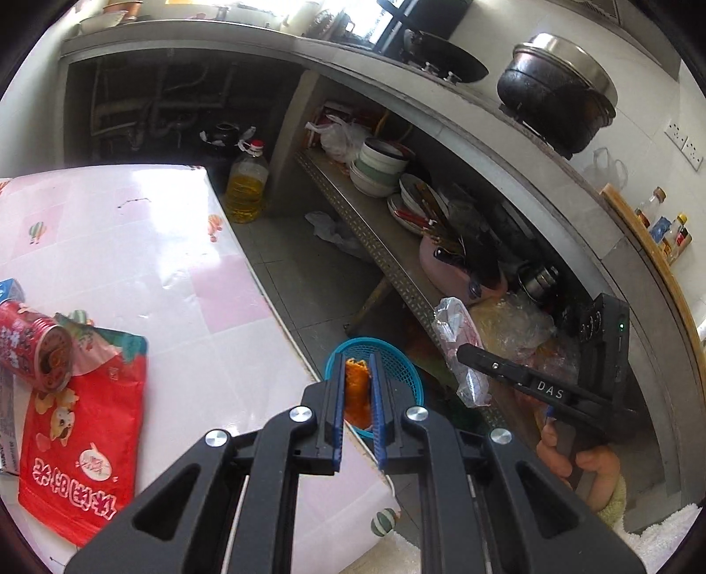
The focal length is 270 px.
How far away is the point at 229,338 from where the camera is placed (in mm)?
241

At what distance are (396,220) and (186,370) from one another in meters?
0.714

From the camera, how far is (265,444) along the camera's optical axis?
65 millimetres

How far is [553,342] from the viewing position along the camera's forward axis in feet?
1.527

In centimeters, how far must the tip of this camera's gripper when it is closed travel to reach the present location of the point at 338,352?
47.3

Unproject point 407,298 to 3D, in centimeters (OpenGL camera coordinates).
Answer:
(12.9, -0.4, -64.6)

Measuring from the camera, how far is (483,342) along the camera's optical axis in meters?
0.551

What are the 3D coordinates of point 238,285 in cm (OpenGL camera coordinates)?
(-12.8, 1.3, -28.3)

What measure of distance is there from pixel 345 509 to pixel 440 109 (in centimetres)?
57.9

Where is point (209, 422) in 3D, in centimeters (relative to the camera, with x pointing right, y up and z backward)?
(-11.8, -10.3, -18.4)

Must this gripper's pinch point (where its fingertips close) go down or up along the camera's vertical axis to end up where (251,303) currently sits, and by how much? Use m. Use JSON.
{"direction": "up", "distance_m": 0.028}

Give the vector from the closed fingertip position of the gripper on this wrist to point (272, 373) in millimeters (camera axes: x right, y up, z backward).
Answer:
(-75, -36, -109)

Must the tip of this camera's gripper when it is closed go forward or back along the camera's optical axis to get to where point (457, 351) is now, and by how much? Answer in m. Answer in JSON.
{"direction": "forward", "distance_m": 0.092}

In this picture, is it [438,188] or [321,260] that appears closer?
[438,188]

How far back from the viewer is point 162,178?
0.332 metres

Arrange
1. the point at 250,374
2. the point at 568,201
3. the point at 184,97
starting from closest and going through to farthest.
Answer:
the point at 250,374
the point at 568,201
the point at 184,97

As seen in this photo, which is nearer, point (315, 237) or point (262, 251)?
point (262, 251)

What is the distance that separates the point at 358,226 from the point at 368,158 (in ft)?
0.727

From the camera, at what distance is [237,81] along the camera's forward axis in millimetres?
889

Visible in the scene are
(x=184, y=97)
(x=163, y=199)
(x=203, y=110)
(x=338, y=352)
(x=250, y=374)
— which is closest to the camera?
(x=250, y=374)

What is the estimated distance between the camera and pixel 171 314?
0.225 m

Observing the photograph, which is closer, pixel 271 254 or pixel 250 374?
pixel 250 374

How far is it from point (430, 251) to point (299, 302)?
486mm

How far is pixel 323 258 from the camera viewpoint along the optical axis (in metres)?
1.107

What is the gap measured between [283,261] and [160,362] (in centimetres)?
83.6

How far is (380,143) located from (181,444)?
0.875 meters

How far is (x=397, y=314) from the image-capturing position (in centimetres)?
107.3
